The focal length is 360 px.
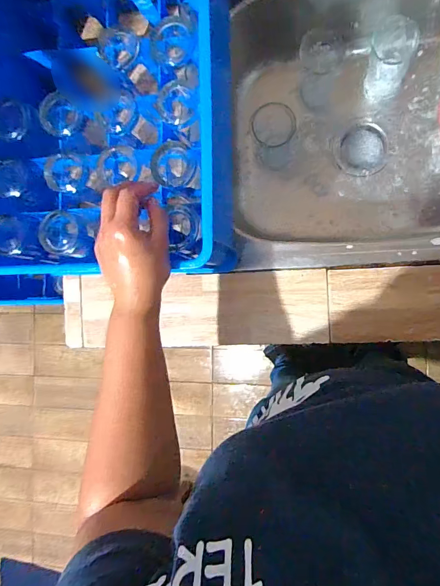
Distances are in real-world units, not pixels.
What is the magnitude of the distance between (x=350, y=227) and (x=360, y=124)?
0.21 metres

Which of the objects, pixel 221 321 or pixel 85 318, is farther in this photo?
pixel 85 318

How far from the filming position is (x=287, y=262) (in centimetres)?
53.1

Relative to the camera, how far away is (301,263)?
52.4 cm

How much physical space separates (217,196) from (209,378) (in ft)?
3.51

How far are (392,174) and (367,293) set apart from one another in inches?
11.28

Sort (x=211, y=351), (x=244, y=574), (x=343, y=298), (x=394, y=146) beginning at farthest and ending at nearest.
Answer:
(x=211, y=351), (x=394, y=146), (x=343, y=298), (x=244, y=574)

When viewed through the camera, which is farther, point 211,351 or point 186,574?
point 211,351

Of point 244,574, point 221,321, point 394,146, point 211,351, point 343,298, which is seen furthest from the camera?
point 211,351

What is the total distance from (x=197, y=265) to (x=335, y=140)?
0.45 metres

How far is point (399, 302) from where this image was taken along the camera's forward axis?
1.584 feet

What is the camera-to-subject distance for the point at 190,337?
565 mm

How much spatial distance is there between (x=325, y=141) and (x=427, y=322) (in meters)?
0.41

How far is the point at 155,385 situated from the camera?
1.350ft

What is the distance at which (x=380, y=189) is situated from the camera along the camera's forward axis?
0.64 m

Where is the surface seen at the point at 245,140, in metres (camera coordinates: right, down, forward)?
(0.053, -0.297, 0.682)

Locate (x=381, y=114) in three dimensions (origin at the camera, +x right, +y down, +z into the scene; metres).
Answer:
(0.312, -0.344, 0.637)

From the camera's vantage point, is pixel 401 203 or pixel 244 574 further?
pixel 401 203

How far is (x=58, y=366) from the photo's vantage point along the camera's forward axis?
1870 mm

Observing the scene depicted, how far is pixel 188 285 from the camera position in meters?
0.57

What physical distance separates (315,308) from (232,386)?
1024mm

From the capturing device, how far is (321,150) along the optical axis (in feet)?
2.21

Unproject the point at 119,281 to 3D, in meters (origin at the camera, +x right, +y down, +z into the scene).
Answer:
(-0.104, -0.014, 0.407)
